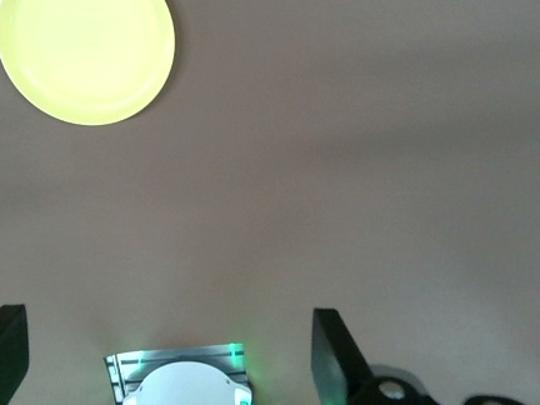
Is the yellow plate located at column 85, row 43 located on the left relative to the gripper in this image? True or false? true
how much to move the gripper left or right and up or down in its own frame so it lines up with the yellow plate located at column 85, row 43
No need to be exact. Go 11cm to the left and 13cm up.
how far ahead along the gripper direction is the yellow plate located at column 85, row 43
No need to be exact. That'd be 37cm.
